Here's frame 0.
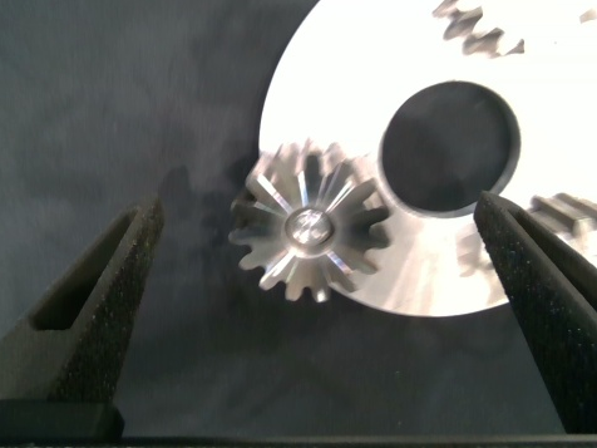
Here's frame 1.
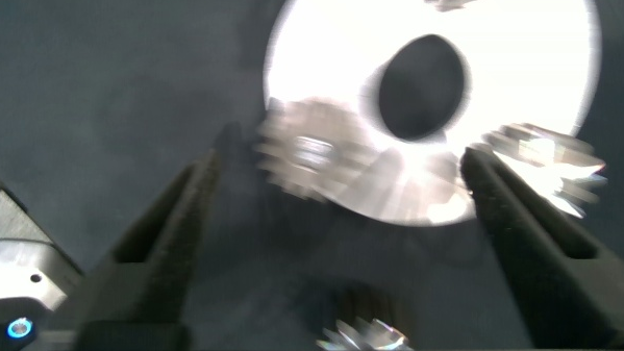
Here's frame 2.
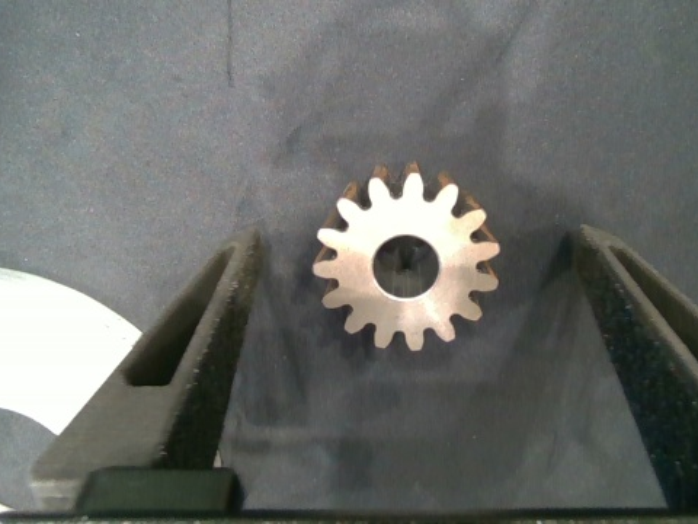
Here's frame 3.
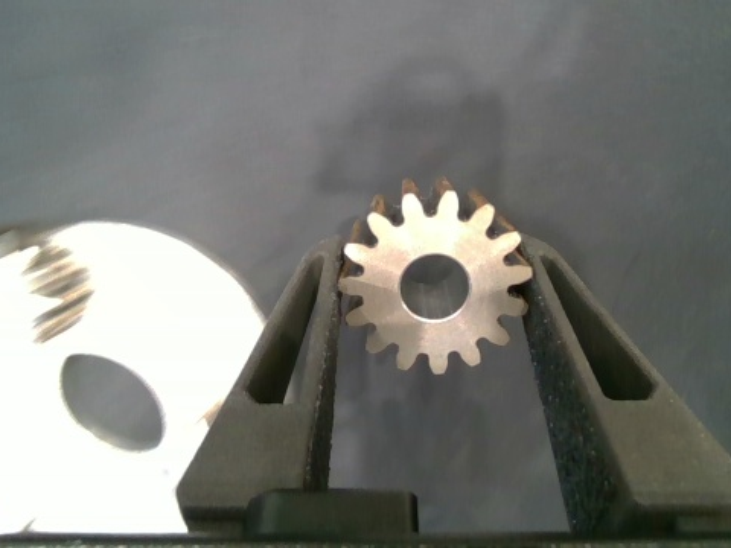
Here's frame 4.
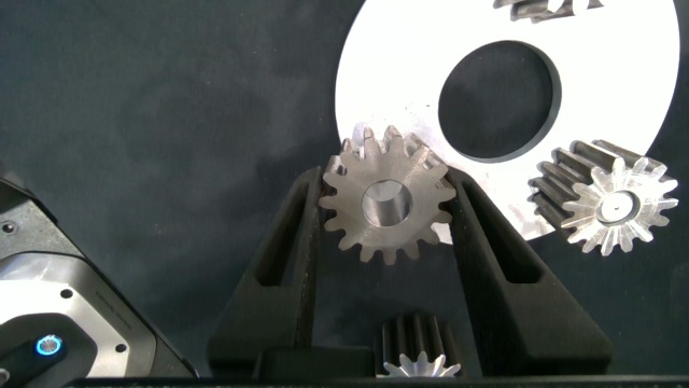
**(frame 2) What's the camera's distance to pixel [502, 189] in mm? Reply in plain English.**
The distance between the camera and pixel [502, 189] comes out to 122mm.

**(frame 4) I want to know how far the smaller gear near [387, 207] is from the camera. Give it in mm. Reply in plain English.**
The depth of the smaller gear near [387, 207] is 118mm.

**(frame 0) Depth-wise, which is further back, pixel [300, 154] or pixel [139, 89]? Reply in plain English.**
Looking at pixel [300, 154] and pixel [139, 89], the one further back is pixel [139, 89].

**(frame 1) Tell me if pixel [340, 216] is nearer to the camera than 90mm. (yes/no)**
no

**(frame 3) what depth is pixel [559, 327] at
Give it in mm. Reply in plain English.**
Pixel [559, 327] has a depth from the camera of 88mm.

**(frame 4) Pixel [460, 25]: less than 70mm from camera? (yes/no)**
no

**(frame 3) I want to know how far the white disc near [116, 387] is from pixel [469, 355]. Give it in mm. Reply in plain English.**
The estimated distance from pixel [469, 355] to the white disc near [116, 387] is 155mm.

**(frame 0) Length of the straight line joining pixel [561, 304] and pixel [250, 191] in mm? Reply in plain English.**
The distance of pixel [561, 304] from pixel [250, 191] is about 81mm.

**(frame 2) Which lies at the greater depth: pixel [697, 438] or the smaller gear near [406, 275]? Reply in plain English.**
For pixel [697, 438] versus the smaller gear near [406, 275], the deeper object is the smaller gear near [406, 275].

